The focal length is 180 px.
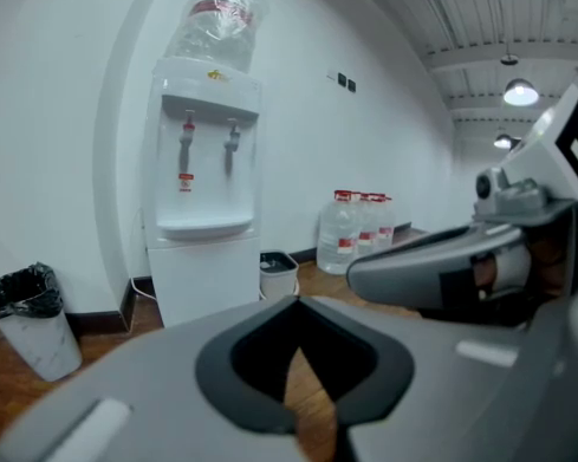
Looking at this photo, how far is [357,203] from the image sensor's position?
3.557 ft

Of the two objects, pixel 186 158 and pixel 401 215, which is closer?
pixel 186 158

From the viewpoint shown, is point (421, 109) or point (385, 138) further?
point (421, 109)

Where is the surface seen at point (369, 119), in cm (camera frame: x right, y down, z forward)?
(70.8, -94.7, 129.1)

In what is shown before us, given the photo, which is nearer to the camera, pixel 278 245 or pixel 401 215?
pixel 278 245

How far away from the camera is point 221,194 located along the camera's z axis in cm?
42.9

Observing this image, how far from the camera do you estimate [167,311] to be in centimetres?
39.4

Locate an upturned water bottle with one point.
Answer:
(221, 15)

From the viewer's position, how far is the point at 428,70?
83.73 inches

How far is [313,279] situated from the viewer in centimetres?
98.7

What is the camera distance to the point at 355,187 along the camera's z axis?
1.336 m

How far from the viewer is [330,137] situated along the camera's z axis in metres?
1.090

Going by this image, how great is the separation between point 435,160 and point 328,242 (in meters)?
3.026

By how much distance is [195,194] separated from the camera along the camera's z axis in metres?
0.391

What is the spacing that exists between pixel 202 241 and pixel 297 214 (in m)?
0.727

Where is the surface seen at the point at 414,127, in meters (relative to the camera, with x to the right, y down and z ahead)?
(1.667, -1.322, 1.824)

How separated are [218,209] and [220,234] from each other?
0.219 ft

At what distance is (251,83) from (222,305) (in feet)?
2.012
